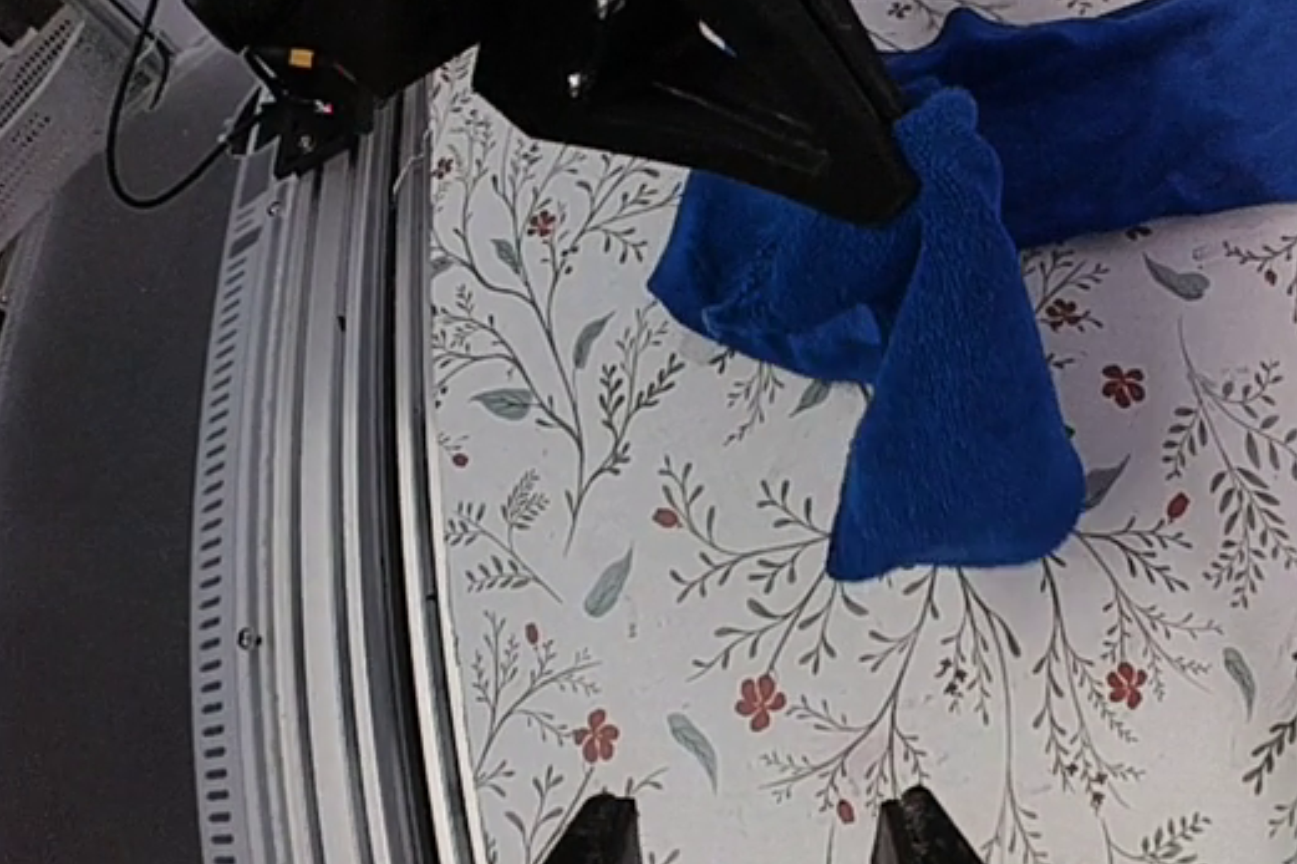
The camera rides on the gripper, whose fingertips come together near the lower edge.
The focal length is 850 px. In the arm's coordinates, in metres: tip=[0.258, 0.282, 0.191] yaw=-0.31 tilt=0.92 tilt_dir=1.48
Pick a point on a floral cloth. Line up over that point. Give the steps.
Floral cloth: pixel (1226, 735)
Where the gripper would land: (911, 786)
Error right in the picture ≈ 0.104 m
Error up in the picture ≈ 0.004 m
Picture right, in the arm's axes = (cos(yaw), sin(yaw)) = (cos(-0.31), sin(-0.31)) = (0.952, -0.305)
Picture up, in the arm's axes = (-sin(yaw), cos(yaw)) = (0.305, 0.952)
Move = error right × picture right + error up × picture up = 0.104 × (0.952, -0.305) + 0.004 × (0.305, 0.952) = (0.100, -0.028) m
Target = tip + move = (0.258, 0.282) + (0.100, -0.028) = (0.358, 0.254) m
Length of the move = √(0.100² + (-0.028)²) = 0.104 m
Already lined up (within 0.02 m)? 0.104 ≥ 0.02, so no
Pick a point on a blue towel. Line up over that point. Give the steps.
Blue towel: pixel (1243, 88)
Where the gripper would land: (911, 786)
Error right in the picture ≈ 0.175 m
Error up in the picture ≈ 0.251 m
Picture right, in the arm's axes = (cos(yaw), sin(yaw)) = (cos(-0.31), sin(-0.31)) = (0.952, -0.305)
Picture up, in the arm's axes = (-sin(yaw), cos(yaw)) = (0.305, 0.952)
Move = error right × picture right + error up × picture up = 0.175 × (0.952, -0.305) + 0.251 × (0.305, 0.952) = (0.243, 0.186) m
Target = tip + move = (0.258, 0.282) + (0.243, 0.186) = (0.501, 0.468) m
Length of the move = √(0.243² + 0.186²) = 0.306 m
Already lined up (within 0.02 m)? 0.306 ≥ 0.02, so no
